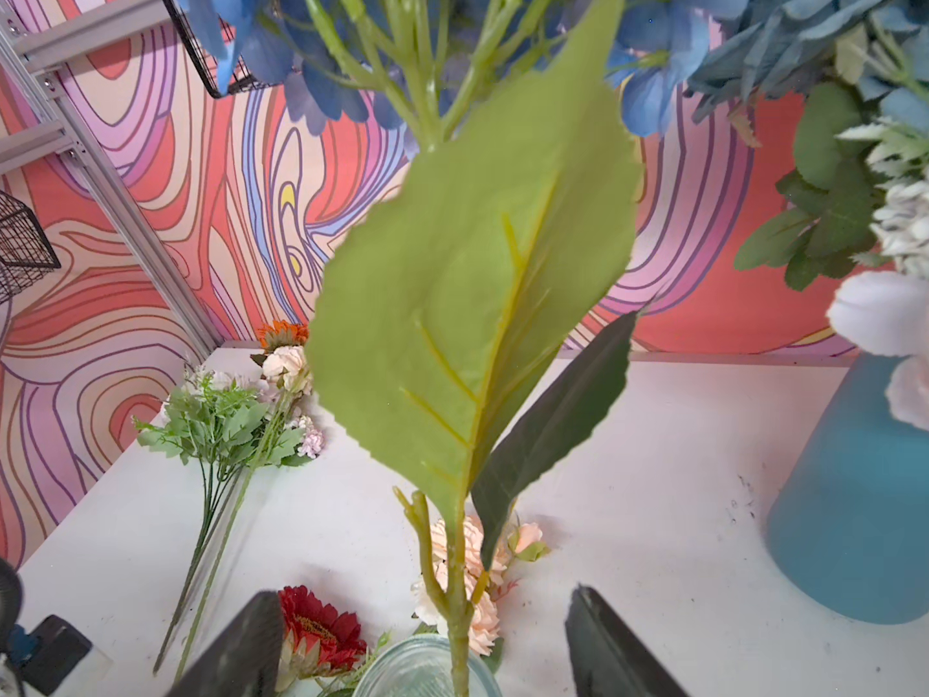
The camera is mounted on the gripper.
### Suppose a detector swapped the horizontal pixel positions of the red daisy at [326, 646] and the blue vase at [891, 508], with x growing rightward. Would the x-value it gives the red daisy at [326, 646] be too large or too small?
too large

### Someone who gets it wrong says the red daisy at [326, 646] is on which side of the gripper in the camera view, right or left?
right

